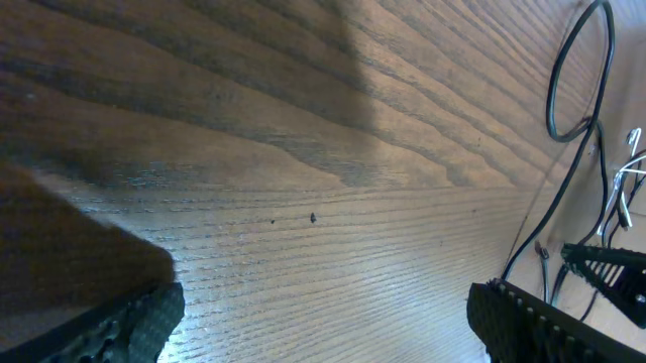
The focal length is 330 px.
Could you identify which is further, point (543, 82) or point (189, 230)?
point (543, 82)

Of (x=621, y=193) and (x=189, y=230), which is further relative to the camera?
(x=621, y=193)

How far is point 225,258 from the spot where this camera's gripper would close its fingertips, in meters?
0.035

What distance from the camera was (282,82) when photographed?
105 millimetres

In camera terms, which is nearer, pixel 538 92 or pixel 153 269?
pixel 153 269

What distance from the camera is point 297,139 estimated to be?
0.115 m

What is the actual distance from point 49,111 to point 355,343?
159 millimetres

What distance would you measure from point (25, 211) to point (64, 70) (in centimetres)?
3.3

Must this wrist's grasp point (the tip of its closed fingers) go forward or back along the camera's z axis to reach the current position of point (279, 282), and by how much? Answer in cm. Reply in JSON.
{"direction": "forward", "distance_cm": 3.1}

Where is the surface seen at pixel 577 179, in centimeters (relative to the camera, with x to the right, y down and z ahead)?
(29.4, -0.2, 37.8)

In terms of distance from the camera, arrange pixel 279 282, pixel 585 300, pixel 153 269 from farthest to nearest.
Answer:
pixel 585 300 → pixel 279 282 → pixel 153 269

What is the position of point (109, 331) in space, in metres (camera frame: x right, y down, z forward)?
(-0.045, 0.031, 0.068)

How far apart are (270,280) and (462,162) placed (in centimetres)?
13.4

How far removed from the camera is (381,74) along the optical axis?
0.436 feet

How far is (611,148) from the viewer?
45.2 centimetres

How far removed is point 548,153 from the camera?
0.952 feet

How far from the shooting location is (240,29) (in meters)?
0.093

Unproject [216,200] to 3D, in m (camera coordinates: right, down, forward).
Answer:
(-0.034, 0.006, 0.101)

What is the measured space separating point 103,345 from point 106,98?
5.5 cm

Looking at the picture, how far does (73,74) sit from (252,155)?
0.162 feet

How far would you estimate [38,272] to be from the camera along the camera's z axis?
3.02 inches

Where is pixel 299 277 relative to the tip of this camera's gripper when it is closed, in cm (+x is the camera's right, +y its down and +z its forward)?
(-1.0, 0.5, 3.7)

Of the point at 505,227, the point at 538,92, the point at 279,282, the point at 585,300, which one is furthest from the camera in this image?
the point at 585,300

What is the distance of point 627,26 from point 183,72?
472 millimetres

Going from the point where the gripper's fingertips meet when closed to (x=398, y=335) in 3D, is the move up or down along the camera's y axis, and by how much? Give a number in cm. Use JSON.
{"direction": "down", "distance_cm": 5.9}

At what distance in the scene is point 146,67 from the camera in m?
0.081

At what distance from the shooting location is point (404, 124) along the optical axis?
151mm
